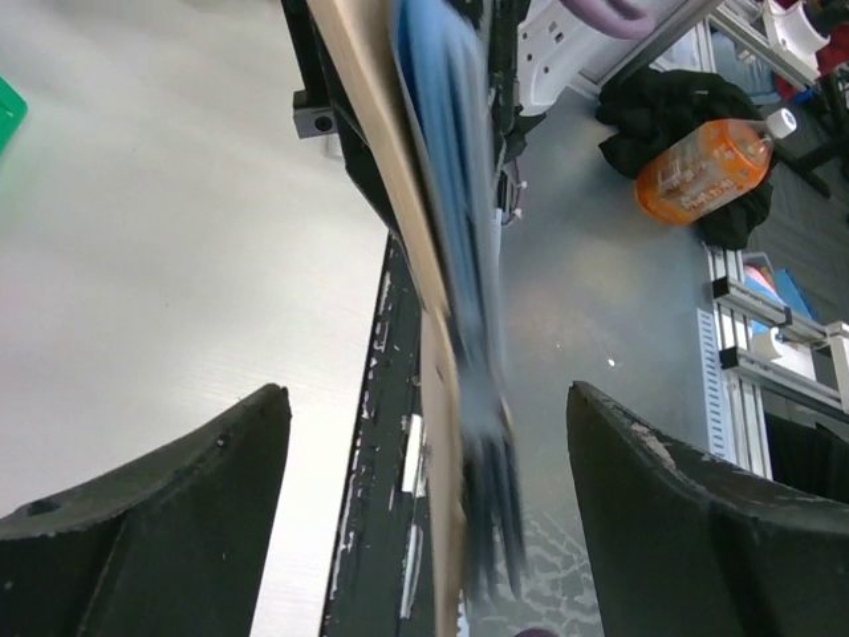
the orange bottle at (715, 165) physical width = 4.0 in.
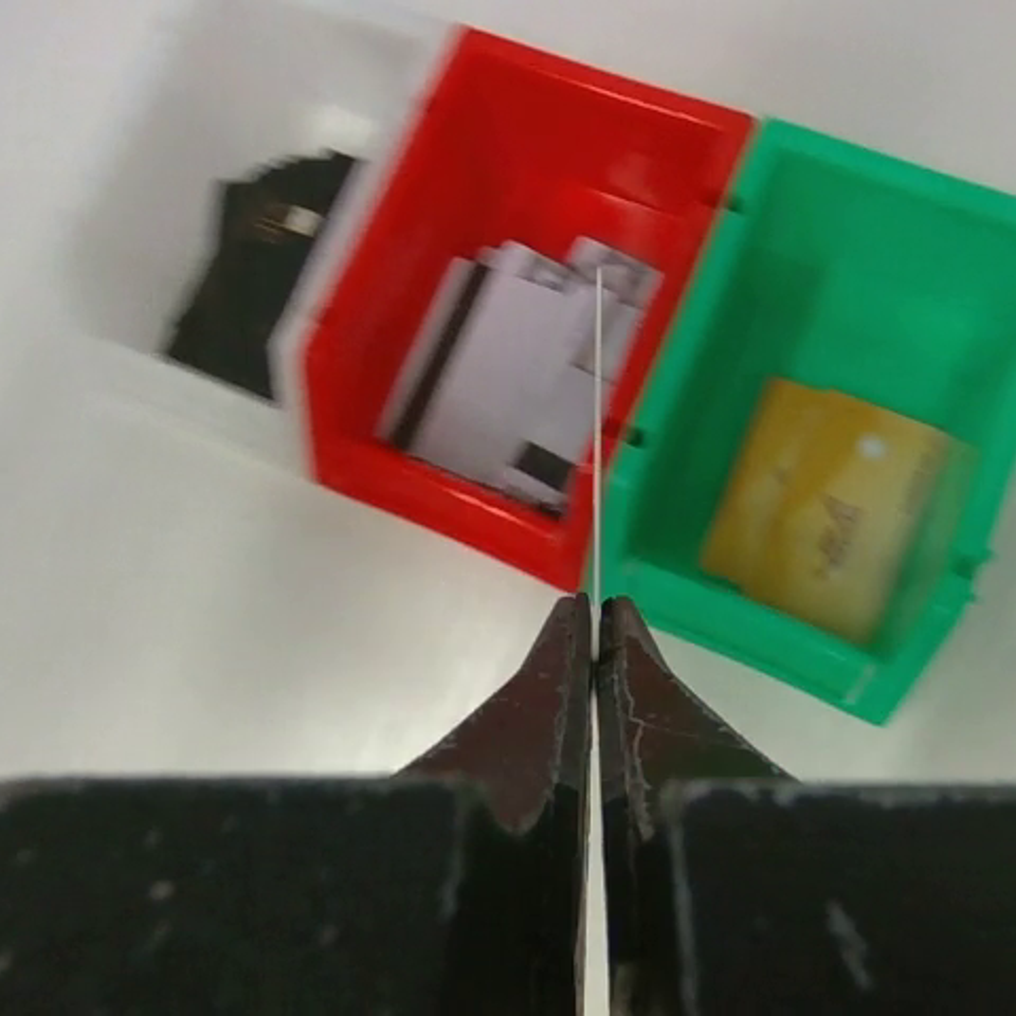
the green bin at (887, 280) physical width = 4.7 in.
